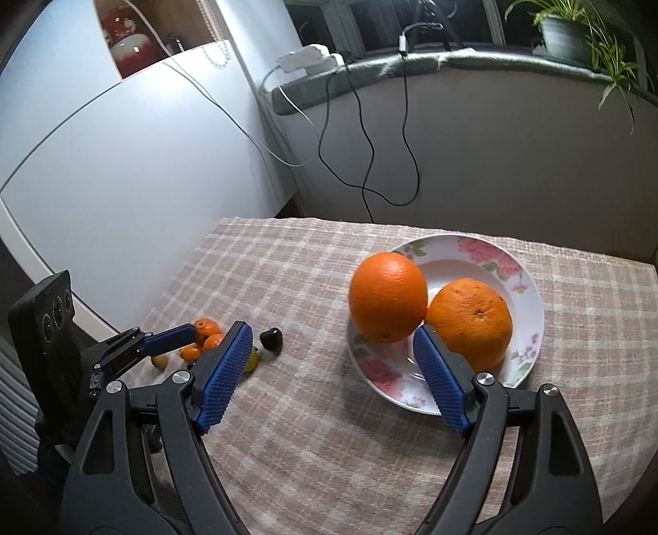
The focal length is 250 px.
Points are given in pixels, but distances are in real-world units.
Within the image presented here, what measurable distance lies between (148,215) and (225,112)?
30.3cm

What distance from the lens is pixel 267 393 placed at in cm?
22.5

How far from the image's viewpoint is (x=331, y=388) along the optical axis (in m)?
0.213

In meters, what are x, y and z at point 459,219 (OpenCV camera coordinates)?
(0.329, -0.102, 0.581)

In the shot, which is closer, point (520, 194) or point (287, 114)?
point (520, 194)

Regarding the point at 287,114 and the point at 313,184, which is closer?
the point at 287,114

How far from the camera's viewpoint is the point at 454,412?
2.54 inches

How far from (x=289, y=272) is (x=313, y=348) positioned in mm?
120

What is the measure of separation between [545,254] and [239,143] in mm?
652

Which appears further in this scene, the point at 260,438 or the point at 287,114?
the point at 287,114

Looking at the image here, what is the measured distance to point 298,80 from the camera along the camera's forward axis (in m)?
0.495

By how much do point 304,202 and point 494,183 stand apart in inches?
21.82

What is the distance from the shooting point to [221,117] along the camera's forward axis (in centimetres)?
49.4

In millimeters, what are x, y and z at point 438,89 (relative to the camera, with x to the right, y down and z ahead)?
(207, -326, 373)

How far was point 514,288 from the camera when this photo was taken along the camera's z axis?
0.189 metres

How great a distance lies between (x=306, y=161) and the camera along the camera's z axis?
656 millimetres

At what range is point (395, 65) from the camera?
37.2 centimetres
